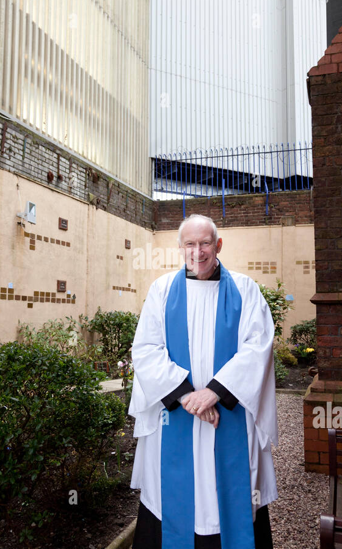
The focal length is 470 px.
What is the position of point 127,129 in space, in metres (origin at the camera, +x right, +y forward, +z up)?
(-1.26, 13.76, 4.17)

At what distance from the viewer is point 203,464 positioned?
239cm

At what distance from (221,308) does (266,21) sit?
18442mm

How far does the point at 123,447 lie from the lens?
5.14 metres

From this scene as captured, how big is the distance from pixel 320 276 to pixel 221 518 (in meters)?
2.64

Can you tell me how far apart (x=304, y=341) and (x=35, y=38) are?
363 inches

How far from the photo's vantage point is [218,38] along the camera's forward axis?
17.3 m

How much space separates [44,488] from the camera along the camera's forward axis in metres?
3.35

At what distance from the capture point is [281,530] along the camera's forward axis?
339 centimetres

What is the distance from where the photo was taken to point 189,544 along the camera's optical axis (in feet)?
7.69

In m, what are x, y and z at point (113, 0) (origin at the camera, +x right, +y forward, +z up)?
(-1.57, 13.21, 7.53)

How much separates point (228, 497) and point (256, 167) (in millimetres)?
15940

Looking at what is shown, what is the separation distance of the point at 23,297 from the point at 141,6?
11086 mm

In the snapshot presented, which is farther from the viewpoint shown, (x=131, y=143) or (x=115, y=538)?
(x=131, y=143)

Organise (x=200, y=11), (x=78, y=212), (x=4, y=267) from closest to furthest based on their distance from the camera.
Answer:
(x=4, y=267) < (x=78, y=212) < (x=200, y=11)

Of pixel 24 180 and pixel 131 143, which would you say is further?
pixel 131 143

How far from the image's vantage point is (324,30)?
59.4 ft

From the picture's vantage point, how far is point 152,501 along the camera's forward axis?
2.50 metres

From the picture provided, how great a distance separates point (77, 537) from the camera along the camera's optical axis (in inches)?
122

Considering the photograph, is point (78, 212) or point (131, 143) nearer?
point (78, 212)

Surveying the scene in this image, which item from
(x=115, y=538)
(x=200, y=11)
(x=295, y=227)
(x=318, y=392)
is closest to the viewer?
(x=115, y=538)

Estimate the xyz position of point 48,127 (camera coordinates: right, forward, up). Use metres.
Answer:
(-2.58, 10.02, 3.09)

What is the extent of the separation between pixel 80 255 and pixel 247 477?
28.8 ft
